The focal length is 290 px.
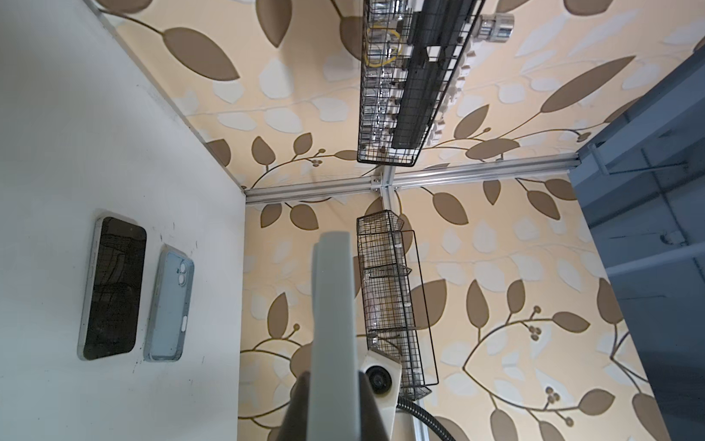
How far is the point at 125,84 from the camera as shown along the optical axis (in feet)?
1.220

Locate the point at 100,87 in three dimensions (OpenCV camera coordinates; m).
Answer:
(-0.309, -0.152, 0.332)

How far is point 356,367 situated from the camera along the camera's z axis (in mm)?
68

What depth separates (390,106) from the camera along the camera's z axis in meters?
0.352

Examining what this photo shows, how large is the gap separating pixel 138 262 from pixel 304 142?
420mm

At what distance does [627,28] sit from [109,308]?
0.842 m

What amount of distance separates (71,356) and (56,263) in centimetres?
8.8

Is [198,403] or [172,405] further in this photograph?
[198,403]

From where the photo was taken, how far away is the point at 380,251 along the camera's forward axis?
0.764 m

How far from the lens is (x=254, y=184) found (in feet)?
2.662

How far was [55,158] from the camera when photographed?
26.8 cm

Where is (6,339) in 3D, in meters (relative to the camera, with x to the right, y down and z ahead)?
(-0.283, 0.091, 0.213)

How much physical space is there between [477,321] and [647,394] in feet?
1.215

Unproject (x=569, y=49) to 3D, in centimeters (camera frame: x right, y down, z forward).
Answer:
(37.2, -27.5, 52.7)

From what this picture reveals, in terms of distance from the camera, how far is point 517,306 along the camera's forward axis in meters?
0.751

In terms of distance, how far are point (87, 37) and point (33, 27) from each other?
6.6cm

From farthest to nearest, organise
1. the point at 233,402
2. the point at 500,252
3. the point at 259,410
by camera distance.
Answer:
1. the point at 500,252
2. the point at 259,410
3. the point at 233,402

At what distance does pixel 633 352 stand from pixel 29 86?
113.4cm

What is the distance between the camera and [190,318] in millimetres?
471

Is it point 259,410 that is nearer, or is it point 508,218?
point 259,410

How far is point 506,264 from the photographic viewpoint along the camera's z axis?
2.587 ft

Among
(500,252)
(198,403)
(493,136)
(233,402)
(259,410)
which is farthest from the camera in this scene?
(500,252)
